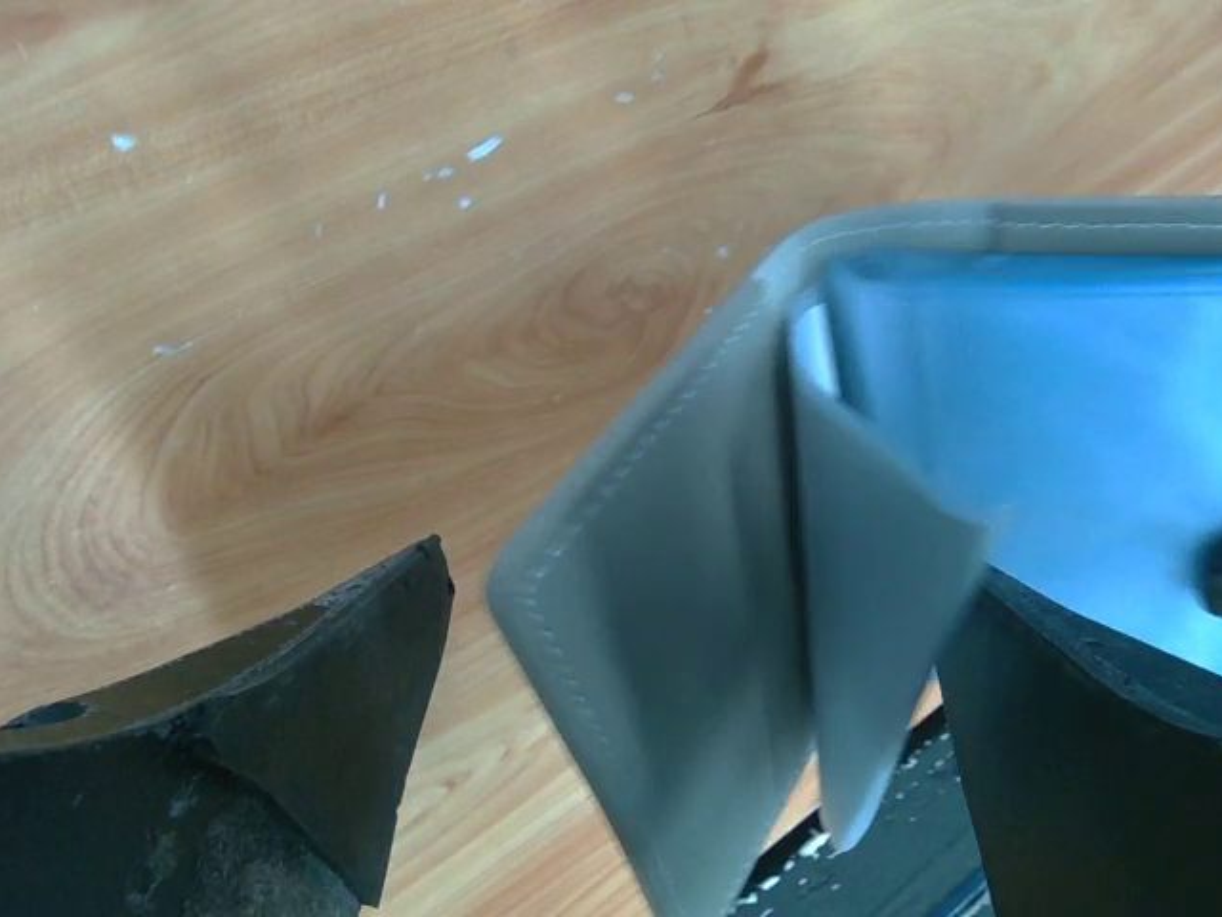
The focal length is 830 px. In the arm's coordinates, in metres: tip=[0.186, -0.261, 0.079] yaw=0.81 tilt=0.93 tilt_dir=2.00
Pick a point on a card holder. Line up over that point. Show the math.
Card holder: pixel (655, 577)
Going straight down, the gripper lands at: (571, 521)
Offset right in the picture: about -0.025 m (as if seen from straight overhead; perspective puts the point's pixel right of the landing spot)
Offset up in the picture: about 0.006 m (as if seen from straight overhead; perspective puts the point's pixel below the landing spot)
Picture right, in the arm's axes = (cos(yaw), sin(yaw)) = (cos(0.81), sin(0.81)) = (0.689, 0.724)
Picture up, in the arm's axes = (-sin(yaw), cos(yaw)) = (-0.724, 0.689)
Move = offset right * picture right + offset up * picture up = -0.025 * (0.689, 0.724) + 0.006 * (-0.724, 0.689) = (-0.022, -0.014) m
Target = tip + move = (0.186, -0.261) + (-0.022, -0.014) = (0.164, -0.275) m
Length of the move = sqrt((-0.022)^2 + (-0.014)^2) = 0.026 m
Lined up to begin with (within 0.02 m)? 0.026 >= 0.02, so no
